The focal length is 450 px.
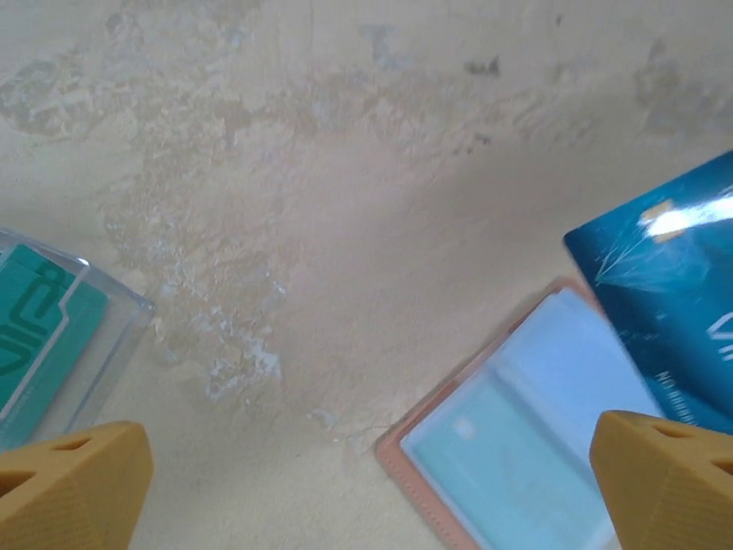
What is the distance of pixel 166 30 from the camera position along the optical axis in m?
0.351

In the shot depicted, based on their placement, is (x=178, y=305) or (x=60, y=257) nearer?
(x=60, y=257)

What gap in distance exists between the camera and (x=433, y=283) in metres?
0.273

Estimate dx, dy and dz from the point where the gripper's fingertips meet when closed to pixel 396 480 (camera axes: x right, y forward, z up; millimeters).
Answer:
(17, 130, -71)

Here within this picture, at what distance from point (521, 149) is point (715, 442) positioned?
281mm

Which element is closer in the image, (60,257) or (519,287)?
(60,257)

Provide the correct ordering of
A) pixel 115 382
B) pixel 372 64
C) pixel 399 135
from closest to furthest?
pixel 115 382
pixel 399 135
pixel 372 64

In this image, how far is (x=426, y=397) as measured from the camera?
0.244 meters

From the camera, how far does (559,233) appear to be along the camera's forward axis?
295mm

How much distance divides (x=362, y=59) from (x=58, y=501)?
0.352 meters

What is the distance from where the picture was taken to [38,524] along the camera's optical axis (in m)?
0.065

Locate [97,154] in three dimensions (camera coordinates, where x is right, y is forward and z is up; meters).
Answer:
(-0.177, 0.297, 0.079)

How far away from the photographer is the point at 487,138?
0.326m

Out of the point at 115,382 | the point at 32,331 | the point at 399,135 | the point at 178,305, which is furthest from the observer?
the point at 399,135

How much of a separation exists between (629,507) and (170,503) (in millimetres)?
206

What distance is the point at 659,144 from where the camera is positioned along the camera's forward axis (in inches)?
13.18

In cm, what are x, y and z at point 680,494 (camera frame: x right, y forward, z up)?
(5.0, 6.9, -3.5)

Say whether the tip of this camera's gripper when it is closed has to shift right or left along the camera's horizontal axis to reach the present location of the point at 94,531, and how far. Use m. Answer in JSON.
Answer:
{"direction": "left", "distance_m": 0.048}

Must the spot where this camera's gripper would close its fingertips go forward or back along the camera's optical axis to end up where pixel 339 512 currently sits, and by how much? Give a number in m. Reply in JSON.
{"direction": "forward", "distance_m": 0.124}

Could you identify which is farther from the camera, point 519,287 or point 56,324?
point 519,287

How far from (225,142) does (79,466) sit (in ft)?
0.881

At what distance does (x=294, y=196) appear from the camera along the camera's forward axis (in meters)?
0.293

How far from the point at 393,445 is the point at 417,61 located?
0.288 meters

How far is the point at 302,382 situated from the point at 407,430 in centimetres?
6.1

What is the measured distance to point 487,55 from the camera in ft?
1.193

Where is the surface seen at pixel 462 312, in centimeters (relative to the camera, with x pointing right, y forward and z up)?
(6.0, 26.7, -2.4)

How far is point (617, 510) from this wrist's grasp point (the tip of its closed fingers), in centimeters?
5.1
